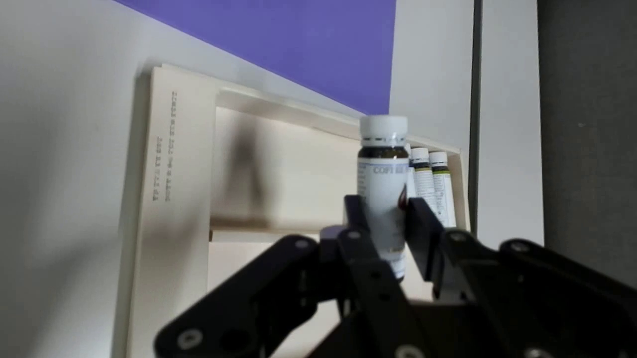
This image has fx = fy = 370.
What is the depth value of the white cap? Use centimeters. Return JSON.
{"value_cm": 16.2}
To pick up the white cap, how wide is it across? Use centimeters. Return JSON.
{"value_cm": 1.4}
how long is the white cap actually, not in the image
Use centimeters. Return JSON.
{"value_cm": 2.2}
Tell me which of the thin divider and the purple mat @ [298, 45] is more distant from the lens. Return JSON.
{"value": "purple mat"}
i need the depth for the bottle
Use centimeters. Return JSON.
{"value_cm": 16.1}
